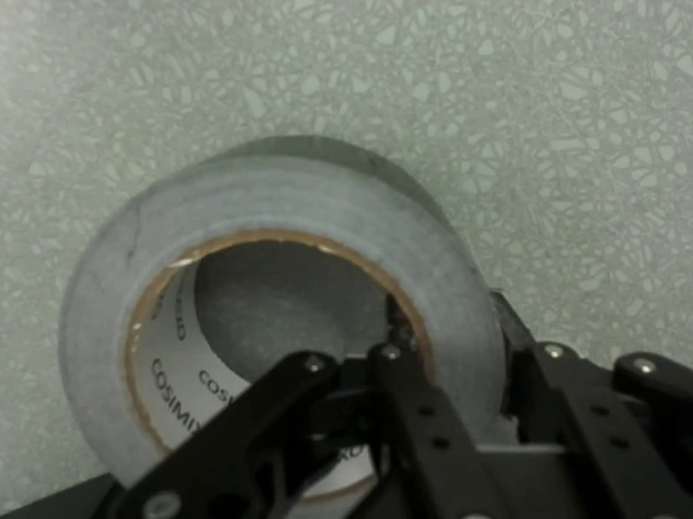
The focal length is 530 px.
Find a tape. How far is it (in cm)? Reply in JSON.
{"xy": [304, 199], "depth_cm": 12.3}
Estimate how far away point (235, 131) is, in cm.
17.9
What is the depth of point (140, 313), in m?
0.135
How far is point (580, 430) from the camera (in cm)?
9.2
